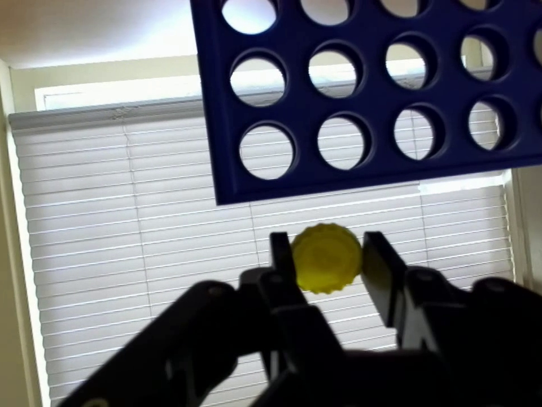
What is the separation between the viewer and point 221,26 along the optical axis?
18.0 centimetres

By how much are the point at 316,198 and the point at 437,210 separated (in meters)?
0.233

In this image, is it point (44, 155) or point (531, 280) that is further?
point (531, 280)

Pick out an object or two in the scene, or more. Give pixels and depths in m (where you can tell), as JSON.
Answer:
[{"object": "board", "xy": [298, 112], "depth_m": 0.183}, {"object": "yellow ring", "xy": [326, 265]}]

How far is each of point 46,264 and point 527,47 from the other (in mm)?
686

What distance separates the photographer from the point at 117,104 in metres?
0.675

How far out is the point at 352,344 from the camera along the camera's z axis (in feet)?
2.464

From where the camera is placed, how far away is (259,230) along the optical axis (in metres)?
0.722

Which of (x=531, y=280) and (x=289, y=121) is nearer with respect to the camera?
(x=289, y=121)

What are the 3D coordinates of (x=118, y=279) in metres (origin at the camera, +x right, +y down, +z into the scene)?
(-0.254, 0.126, 0.677)

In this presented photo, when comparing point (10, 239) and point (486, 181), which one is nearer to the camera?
point (10, 239)

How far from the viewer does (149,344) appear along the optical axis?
0.095m

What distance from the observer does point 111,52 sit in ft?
1.948

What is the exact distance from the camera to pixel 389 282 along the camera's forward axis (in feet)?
0.448

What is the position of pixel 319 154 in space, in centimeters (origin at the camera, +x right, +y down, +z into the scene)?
(2.1, -2.2, 18.4)

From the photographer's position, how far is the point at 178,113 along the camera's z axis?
0.692 metres

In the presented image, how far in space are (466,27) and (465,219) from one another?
0.673m

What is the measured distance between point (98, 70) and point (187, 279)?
386 millimetres
